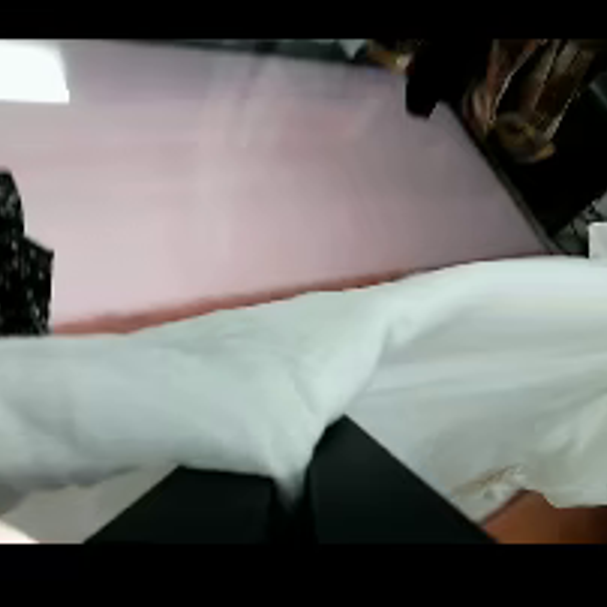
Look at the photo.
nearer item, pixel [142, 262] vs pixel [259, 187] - pixel [142, 262]
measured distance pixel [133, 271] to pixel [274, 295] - 169 mm
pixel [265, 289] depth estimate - 846 mm
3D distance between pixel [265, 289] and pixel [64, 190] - 252 mm
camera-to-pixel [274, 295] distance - 845 mm
